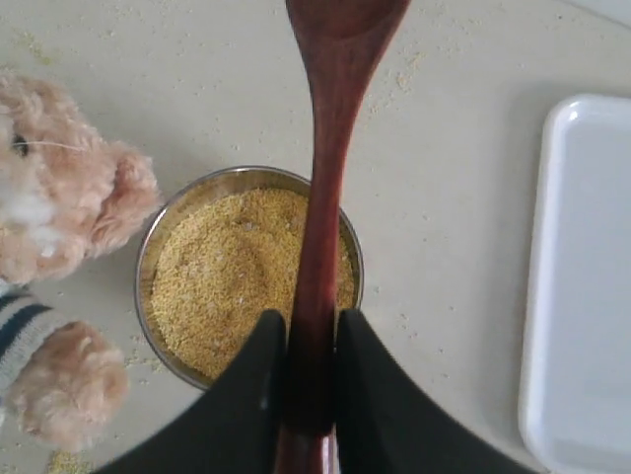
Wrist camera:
- Please verify whether the lens is less than 6 centimetres from the wooden spoon at column 330, row 148.
- no
- What is the distance between the wooden spoon at column 330, row 148 and the spot at column 114, row 456, measured point to point?
- 31.6 centimetres or so.
- Would you say the spot at column 74, row 111 sits under 43 centimetres away from the camera?
- yes
- Give the depth of the spot at column 461, row 270 relative to the camera.
- 34.3 centimetres, roughly.
